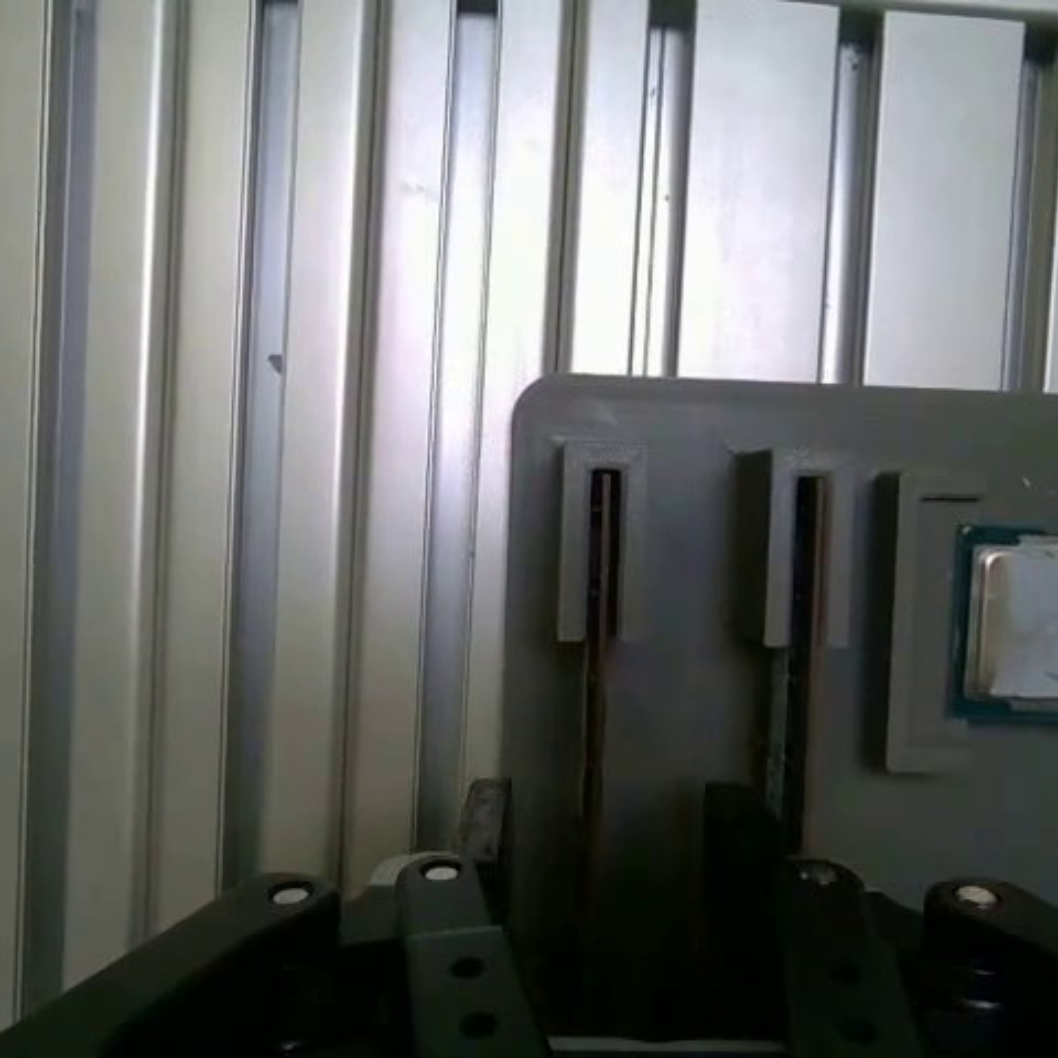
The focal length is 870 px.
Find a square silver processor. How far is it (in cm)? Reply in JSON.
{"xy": [1054, 600], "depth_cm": 16.5}
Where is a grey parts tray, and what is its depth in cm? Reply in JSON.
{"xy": [790, 519], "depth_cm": 15.5}
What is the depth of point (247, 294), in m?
0.177
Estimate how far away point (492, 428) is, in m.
0.178
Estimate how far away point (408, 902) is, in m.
0.101
